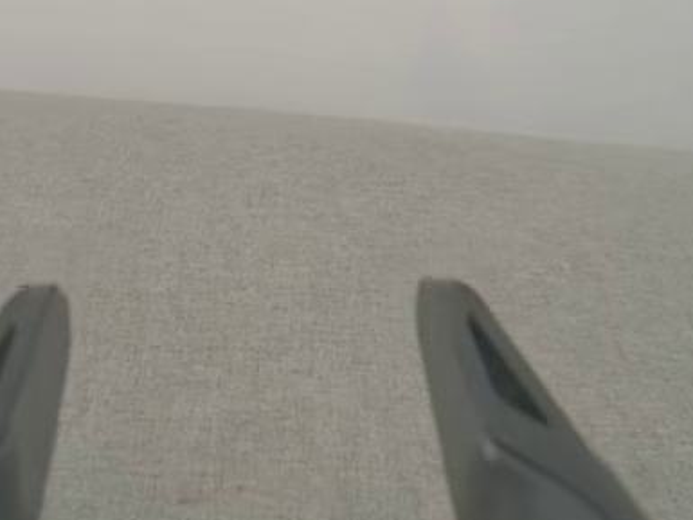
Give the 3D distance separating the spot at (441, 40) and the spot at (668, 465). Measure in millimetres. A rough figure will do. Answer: Roughly 477 mm in a straight line.
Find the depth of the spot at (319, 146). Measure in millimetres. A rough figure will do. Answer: It's about 461 mm away.
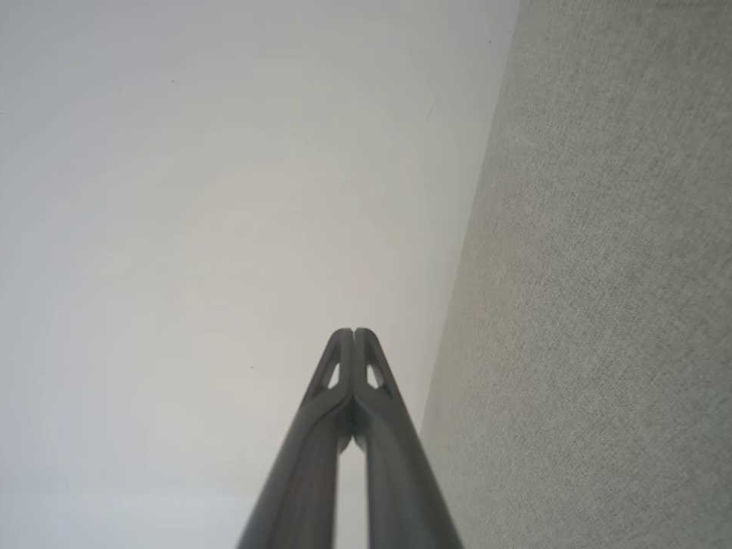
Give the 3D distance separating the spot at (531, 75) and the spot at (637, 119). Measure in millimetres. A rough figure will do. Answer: Roughly 119 mm in a straight line.
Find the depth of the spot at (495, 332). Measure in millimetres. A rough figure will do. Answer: It's about 309 mm away.
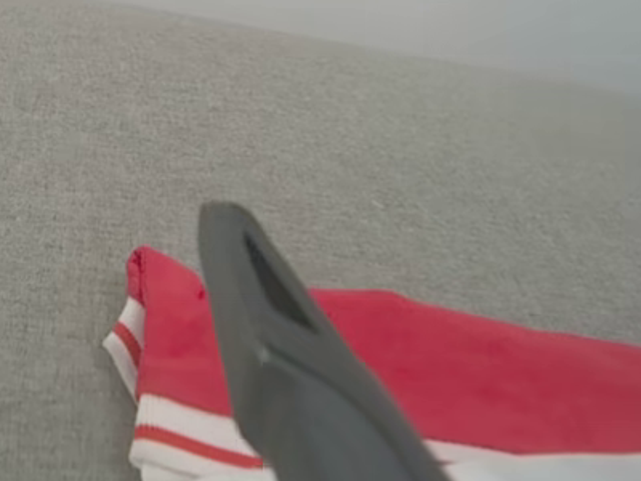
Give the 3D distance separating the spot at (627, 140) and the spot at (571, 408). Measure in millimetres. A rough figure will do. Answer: Roughly 204 mm in a straight line.
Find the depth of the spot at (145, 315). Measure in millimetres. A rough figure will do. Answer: It's about 219 mm away.
